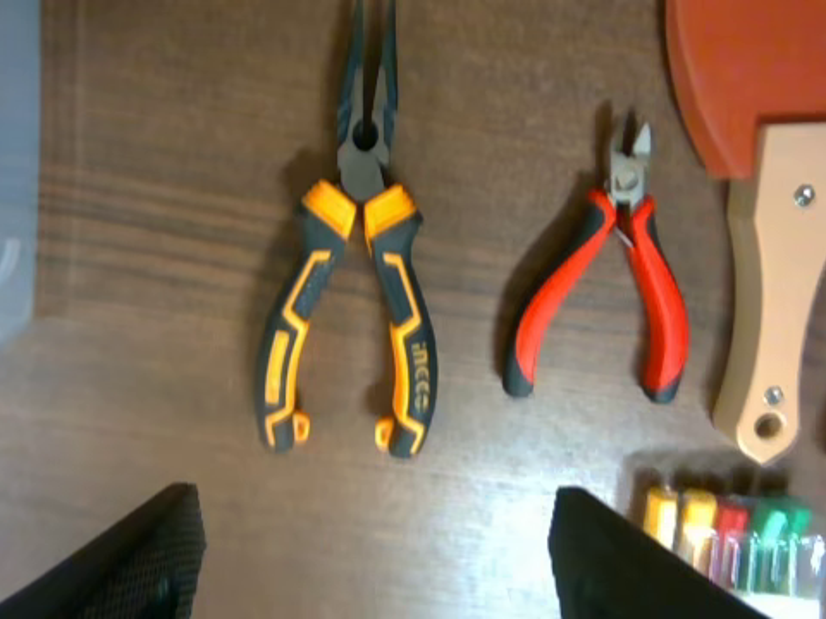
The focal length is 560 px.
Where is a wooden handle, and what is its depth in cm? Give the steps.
Pixel: (785, 205)
Opposite edges: (734, 440), (806, 124)
Span in the image = sqrt((806 - 734)**2 + (440 - 124)**2) = 324 px
Actual span ~ 12.0 cm
Depth = focal length * actual span / span in the image = 560 * 12.0 / 324 = 20.7 cm
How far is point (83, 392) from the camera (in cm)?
22.8
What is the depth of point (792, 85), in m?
0.192
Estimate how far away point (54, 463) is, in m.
0.235
